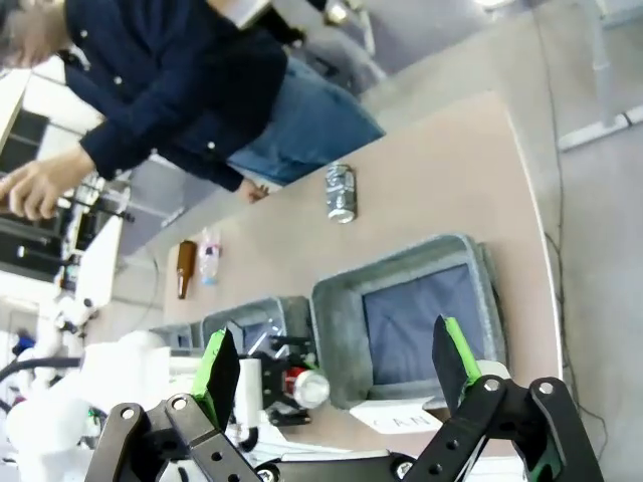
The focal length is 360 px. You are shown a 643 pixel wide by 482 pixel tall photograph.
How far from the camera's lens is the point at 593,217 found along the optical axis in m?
1.071

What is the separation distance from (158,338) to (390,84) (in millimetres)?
1873

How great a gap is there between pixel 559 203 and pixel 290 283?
1.055 meters

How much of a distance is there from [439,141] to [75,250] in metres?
5.241

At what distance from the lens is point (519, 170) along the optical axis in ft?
1.686

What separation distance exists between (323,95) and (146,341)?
71.5 cm

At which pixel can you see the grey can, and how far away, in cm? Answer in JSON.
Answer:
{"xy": [343, 192], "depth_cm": 71.3}

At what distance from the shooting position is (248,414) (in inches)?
14.20

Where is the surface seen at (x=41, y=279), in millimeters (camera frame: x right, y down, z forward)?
(-4291, 486, 4454)

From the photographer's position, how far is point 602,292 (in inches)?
39.28

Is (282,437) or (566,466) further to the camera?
(282,437)

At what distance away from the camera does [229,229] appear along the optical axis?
104.3 cm

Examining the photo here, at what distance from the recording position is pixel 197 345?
867 millimetres

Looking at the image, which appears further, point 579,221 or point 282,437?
point 579,221

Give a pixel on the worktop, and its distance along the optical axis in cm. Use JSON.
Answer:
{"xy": [452, 171], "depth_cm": 59.7}

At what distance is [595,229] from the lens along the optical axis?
1.058 m

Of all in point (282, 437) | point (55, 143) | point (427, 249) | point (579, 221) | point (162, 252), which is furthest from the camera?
point (55, 143)

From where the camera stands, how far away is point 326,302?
0.623m

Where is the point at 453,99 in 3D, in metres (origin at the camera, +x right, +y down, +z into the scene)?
(0.633, -0.713, 1.595)
